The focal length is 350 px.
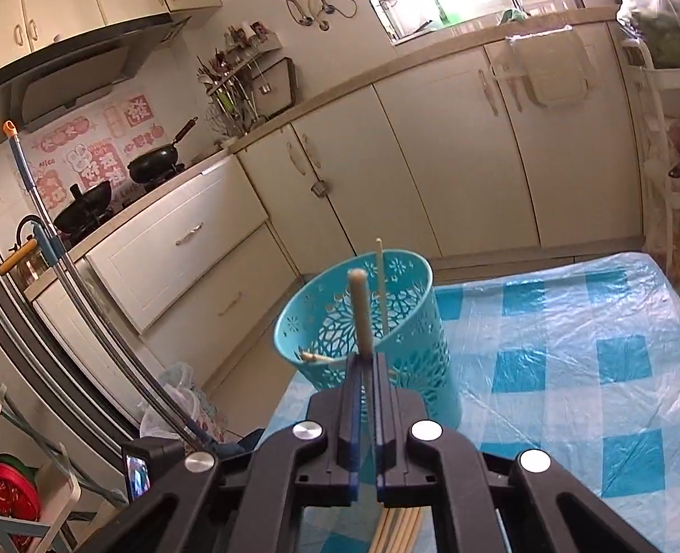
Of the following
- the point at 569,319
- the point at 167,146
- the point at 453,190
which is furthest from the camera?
the point at 167,146

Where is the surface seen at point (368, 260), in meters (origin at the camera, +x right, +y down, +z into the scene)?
(0.026, -0.014, 0.310)

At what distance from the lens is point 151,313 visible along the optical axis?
3.503 feet

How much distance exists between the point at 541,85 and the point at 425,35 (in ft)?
2.82

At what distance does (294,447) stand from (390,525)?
236mm

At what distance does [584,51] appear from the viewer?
517 millimetres

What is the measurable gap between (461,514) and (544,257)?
3.860 ft

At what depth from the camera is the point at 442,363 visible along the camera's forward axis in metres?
0.25

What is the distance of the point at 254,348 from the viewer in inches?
57.27

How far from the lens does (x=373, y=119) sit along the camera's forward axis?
1033mm

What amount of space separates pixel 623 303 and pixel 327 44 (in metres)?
1.67

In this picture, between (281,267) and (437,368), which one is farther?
(281,267)

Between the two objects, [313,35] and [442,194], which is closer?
[442,194]

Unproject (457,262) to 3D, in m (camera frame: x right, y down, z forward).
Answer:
(0.432, -0.053, 1.218)

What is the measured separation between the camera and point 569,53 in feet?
1.72

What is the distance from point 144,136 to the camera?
157.7 cm

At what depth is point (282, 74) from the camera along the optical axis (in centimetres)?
155.6

